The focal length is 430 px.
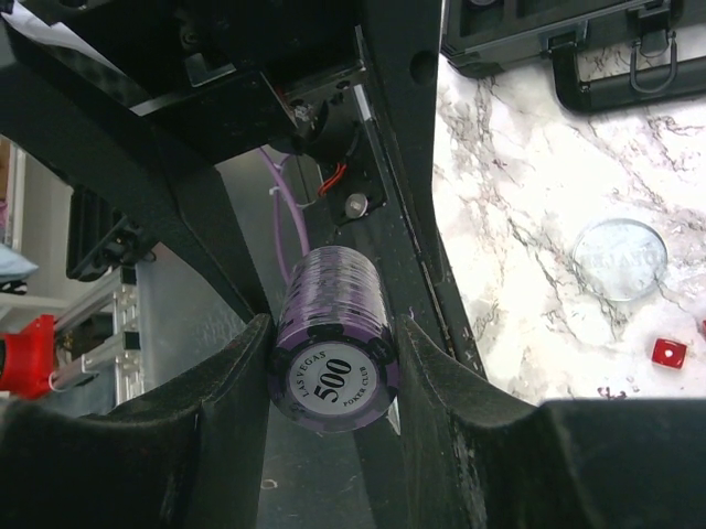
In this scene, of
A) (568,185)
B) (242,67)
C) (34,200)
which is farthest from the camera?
(34,200)

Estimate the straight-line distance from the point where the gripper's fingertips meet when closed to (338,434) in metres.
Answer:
0.342

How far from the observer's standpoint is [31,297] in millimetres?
1745

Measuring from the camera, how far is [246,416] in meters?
0.087

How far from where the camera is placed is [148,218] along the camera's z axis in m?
0.130

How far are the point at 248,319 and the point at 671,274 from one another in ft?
1.016

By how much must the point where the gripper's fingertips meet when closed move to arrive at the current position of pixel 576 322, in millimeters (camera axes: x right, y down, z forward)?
(181, 24, 194)

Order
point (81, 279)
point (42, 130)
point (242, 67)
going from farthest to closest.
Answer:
point (81, 279) > point (242, 67) > point (42, 130)

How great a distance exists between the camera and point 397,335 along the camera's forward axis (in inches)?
5.11

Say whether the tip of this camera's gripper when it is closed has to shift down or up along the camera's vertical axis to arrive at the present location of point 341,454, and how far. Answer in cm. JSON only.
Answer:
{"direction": "down", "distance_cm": 17.5}

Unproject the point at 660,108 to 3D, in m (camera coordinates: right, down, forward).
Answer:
(0.237, -0.124, 0.333)

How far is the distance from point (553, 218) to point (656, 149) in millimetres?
89

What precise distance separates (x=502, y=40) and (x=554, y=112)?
0.078 meters

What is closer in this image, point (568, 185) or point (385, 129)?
point (385, 129)

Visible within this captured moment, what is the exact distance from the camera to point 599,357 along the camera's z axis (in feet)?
1.080

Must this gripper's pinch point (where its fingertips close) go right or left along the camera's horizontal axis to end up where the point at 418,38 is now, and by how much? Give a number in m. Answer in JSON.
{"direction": "right", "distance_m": 0.022}

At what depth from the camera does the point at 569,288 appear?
1.148 feet

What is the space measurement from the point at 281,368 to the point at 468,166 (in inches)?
13.68

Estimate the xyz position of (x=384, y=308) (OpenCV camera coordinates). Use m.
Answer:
(0.010, 0.014, 0.153)

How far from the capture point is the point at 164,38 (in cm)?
12.4

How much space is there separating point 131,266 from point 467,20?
648 millimetres

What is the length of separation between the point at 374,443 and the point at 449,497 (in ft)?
1.282

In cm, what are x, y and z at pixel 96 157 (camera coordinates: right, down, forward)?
(-6.9, -2.9, 11.3)

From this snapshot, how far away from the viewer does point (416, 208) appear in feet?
0.466

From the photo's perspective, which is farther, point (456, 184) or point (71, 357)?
point (71, 357)

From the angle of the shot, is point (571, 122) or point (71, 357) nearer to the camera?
point (571, 122)

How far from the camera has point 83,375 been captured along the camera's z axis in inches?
30.13
